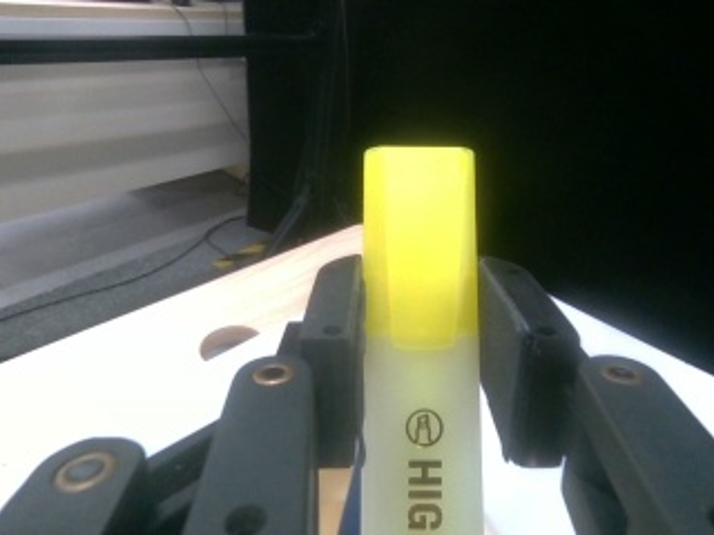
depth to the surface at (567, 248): 76.9 centimeters.
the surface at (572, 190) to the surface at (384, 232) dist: 72.7 centimeters.
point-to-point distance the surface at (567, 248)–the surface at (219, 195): 157.5 centimeters.
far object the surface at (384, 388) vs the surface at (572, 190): The surface at (572, 190).
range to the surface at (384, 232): 9.7 centimeters.
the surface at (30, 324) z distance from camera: 127.9 centimeters.
